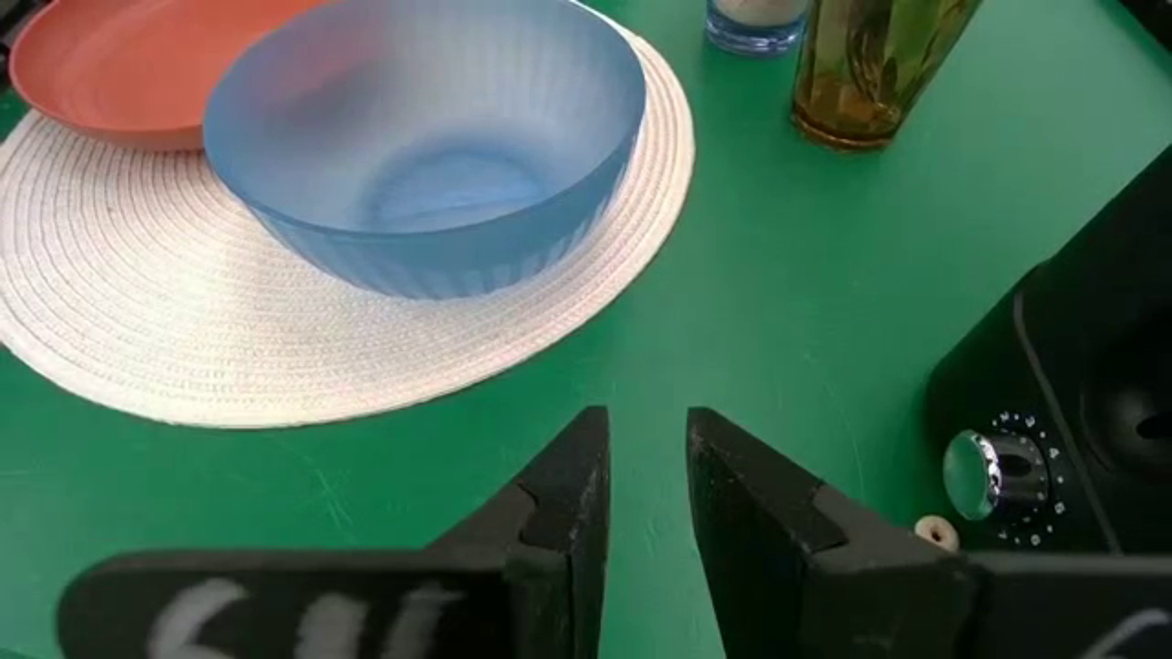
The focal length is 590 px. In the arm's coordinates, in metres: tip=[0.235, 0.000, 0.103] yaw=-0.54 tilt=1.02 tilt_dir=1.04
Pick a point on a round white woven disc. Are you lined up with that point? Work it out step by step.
Round white woven disc: pixel (169, 313)
Going straight down, the gripper lands at: (621, 588)
Error right in the image ~ -0.194 m
Error up in the image ~ 0.108 m
Image right, in the arm's axes = (cos(yaw), sin(yaw)) = (cos(-0.54), sin(-0.54)) = (0.858, -0.514)
Image up, in the arm's axes = (-sin(yaw), cos(yaw)) = (0.514, 0.858)
Move = error right * image right + error up * image up = -0.194 * (0.858, -0.514) + 0.108 * (0.514, 0.858) = (-0.111, 0.192) m
Target = tip + move = (0.235, 0.000) + (-0.111, 0.192) = (0.124, 0.192) m
Distance to move = sqrt((-0.111)**2 + 0.192**2) = 0.222 m
Lined up (within 0.02 m)? 0.222 >= 0.02, so no
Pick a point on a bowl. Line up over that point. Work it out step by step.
Bowl: pixel (422, 121)
Going straight down, the gripper lands at: (621, 588)
Error right in the image ~ -0.101 m
Error up in the image ~ 0.226 m
Image right, in the arm's axes = (cos(yaw), sin(yaw)) = (cos(-0.54), sin(-0.54)) = (0.858, -0.514)
Image up, in the arm's axes = (-sin(yaw), cos(yaw)) = (0.514, 0.858)
Move = error right * image right + error up * image up = -0.101 * (0.858, -0.514) + 0.226 * (0.514, 0.858) = (0.030, 0.246) m
Target = tip + move = (0.235, 0.000) + (0.030, 0.246) = (0.265, 0.246) m
Distance to move = sqrt(0.030**2 + 0.246**2) = 0.248 m
Lined up to begin with (within 0.02 m)? 0.248 >= 0.02, so no
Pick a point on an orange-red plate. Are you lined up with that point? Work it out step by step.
Orange-red plate: pixel (119, 61)
Going straight down, the gripper lands at: (621, 588)
Error right in the image ~ -0.296 m
Error up in the image ~ 0.292 m
Image right, in the arm's axes = (cos(yaw), sin(yaw)) = (cos(-0.54), sin(-0.54)) = (0.858, -0.514)
Image up, in the arm's axes = (-sin(yaw), cos(yaw)) = (0.514, 0.858)
Move = error right * image right + error up * image up = -0.296 * (0.858, -0.514) + 0.292 * (0.514, 0.858) = (-0.104, 0.403) m
Target = tip + move = (0.235, 0.000) + (-0.104, 0.403) = (0.131, 0.403) m
Distance to move = sqrt((-0.104)**2 + 0.403**2) = 0.416 m
Lined up (within 0.02 m)? 0.416 >= 0.02, so no
